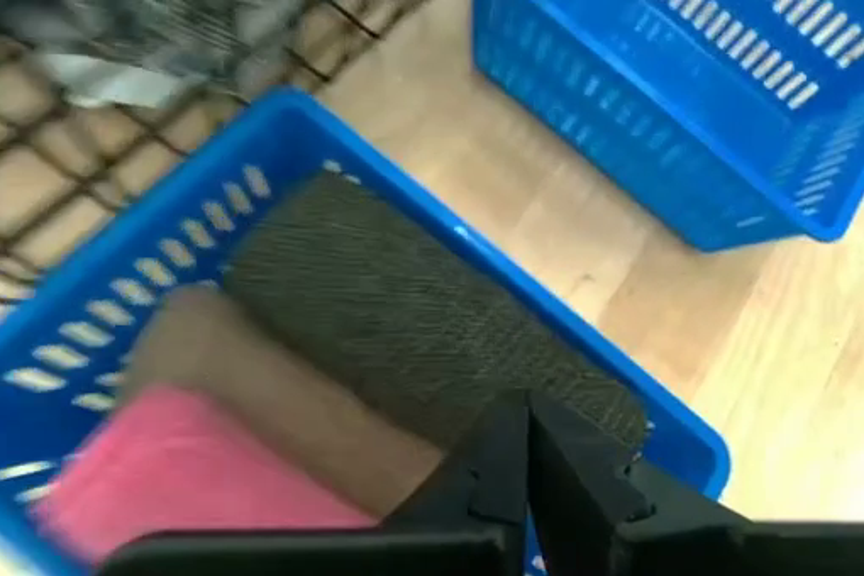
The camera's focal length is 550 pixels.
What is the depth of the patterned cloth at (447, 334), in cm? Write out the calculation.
Physical size ~ 3.9 cm
Edge pixels: (388, 416), (489, 279)
Size in pixels = sqrt((489 - 388)**2 + (416 - 279)**2) = 170 px
Depth = focal length * physical size / size in pixels = 550 * 3.9 / 170 = 12.6 cm
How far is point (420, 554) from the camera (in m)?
0.034
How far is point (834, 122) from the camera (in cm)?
21.6
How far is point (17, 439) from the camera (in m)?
0.123
